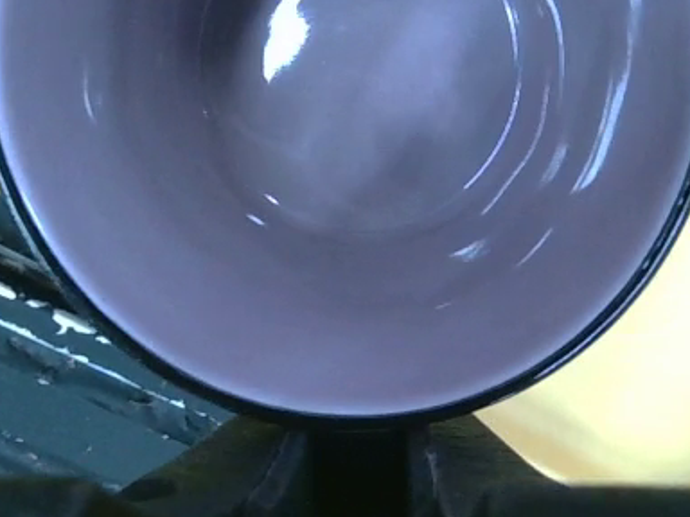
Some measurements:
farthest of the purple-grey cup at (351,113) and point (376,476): The purple-grey cup at (351,113)
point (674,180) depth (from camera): 8.6 centimeters
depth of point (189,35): 12.4 centimeters
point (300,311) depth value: 10.9 centimeters
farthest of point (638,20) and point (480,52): Point (480,52)
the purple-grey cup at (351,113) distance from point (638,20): 5.9 centimeters
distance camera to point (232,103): 13.3 centimeters
